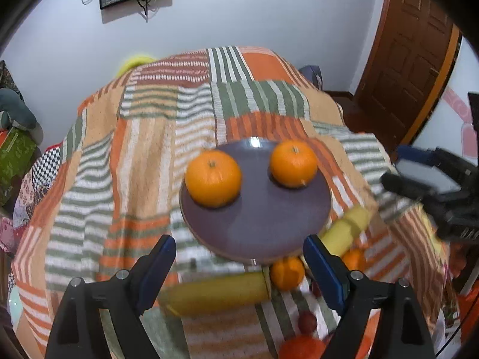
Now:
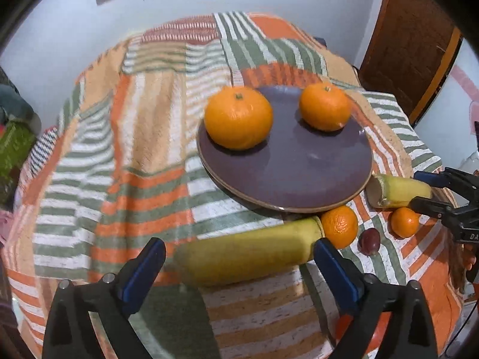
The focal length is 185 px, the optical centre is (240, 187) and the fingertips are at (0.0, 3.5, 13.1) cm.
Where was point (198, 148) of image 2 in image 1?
[180, 205]
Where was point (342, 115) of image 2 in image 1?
[306, 173]
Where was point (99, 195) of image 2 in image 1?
[101, 232]
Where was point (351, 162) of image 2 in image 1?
[309, 217]
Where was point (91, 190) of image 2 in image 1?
[95, 226]
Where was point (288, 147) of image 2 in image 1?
[256, 203]
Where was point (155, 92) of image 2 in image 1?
[148, 141]
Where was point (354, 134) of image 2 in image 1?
[317, 189]
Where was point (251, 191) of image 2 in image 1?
[220, 243]
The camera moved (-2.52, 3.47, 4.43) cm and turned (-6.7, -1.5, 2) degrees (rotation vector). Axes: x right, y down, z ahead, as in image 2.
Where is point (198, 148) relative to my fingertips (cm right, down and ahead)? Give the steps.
Match in image 1: (180, 205)
Lens distortion: small
Without the rotation = (180, 205) rotated by (6.7, 1.5, -2) degrees = (186, 185)
Shift in y = 185 - 148 = 37 px
Pixels from centre = 185 - 187 = -2 px
Depth = (focal length · move down - pixels from centre · move ahead) / shift = (185 · 3.47 - (-2) · 4.43) / 37 = (641.95 - (-8.86)) / 37 = 650.81 / 37 = 17.6 cm
Right of the camera = (x - centre x) · depth / focal length = (198 - 240) · 17.6 / 185 = -4.0 cm
Down from the camera = (y - centre y) · depth / focal length = (148 - 187) · 17.6 / 185 = -3.7 cm
From the fingertips = (right, down, depth) - fingertips = (-4.0, -3.7, 17.6) - (0.0, 3.5, 13.1) = (-4.0, -7.2, 4.5) cm
Between the fingers? no
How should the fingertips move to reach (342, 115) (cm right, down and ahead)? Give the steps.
Match in image 1: (306, 173)
Lens distortion: too large to triangulate
Depth by eye ≈ 16.9 cm
Right of the camera ≈ 11.2 cm
Down from the camera ≈ -8.0 cm
From the fingertips = (right, down, depth) - fingertips = (11.2, -8.0, 16.9) - (0.0, 3.5, 13.1) = (11.2, -11.5, 3.8) cm
Between the fingers? no
